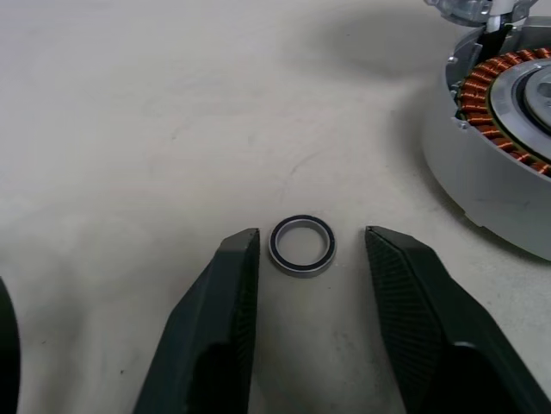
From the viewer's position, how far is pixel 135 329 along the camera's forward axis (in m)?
0.090

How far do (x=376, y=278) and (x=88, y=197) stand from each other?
0.102m

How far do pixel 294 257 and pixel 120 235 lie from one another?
0.186 ft

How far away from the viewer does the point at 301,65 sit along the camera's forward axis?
0.524 feet

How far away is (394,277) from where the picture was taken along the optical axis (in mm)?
86

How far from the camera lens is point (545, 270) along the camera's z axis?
0.300 ft

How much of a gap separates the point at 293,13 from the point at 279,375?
0.189m

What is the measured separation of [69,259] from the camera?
4.14 inches

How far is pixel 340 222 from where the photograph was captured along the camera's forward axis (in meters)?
0.105

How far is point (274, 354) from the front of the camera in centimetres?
8.5

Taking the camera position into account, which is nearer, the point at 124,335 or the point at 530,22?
the point at 124,335

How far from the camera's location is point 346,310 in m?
0.091

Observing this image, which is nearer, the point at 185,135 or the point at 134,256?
the point at 134,256

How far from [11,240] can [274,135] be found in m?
0.098

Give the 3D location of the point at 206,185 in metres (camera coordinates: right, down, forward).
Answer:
(-0.024, -0.009, 0.119)

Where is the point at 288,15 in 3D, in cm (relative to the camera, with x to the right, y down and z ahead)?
(0.8, -11.2, 19.1)

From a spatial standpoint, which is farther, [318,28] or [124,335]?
[318,28]

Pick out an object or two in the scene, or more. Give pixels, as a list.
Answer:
- small loose washer ring [302,245]
